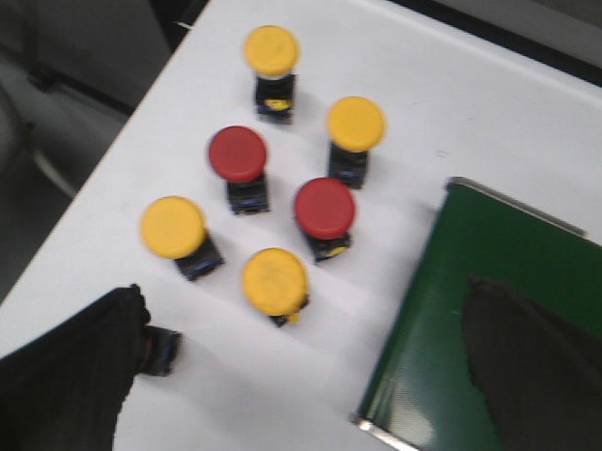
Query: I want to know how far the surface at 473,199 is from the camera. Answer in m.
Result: About 0.286 meters from the camera.
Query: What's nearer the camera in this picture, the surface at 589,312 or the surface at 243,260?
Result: The closer one is the surface at 589,312.
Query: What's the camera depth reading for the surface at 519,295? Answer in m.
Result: The depth is 0.089 meters.
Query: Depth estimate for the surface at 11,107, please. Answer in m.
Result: 0.718 meters, roughly.
